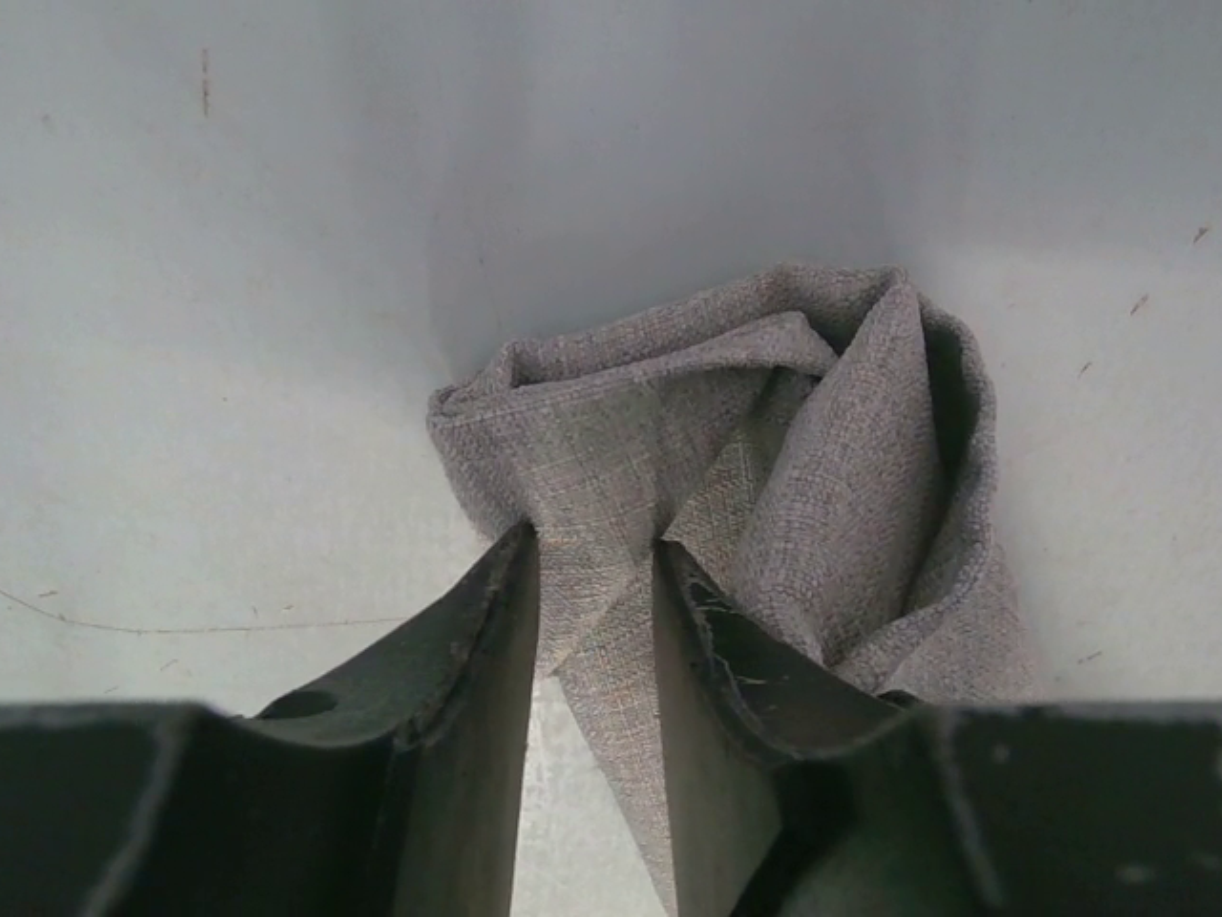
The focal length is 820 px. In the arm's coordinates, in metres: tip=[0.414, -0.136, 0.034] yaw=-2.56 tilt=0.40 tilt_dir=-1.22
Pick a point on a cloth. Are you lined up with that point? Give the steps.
Cloth: pixel (758, 421)
Spot straight below the gripper: (588, 555)
Error right in the picture ≈ 0.031 m
Error up in the picture ≈ 0.024 m
Picture right, in the arm's axes = (cos(yaw), sin(yaw)) = (cos(-2.56), sin(-2.56)) = (-0.836, -0.549)
Picture up, in the arm's axes = (-sin(yaw), cos(yaw)) = (0.549, -0.836)
Move = error right * picture right + error up * picture up = 0.031 * (-0.836, -0.549) + 0.024 * (0.549, -0.836) = (-0.013, -0.037) m
Goal = tip + move = (0.414, -0.136) + (-0.013, -0.037) = (0.401, -0.173) m
Distance to move = sqrt((-0.013)^2 + (-0.037)^2) = 0.039 m
Lined up (within 0.02 m)? 0.039 >= 0.02, so no
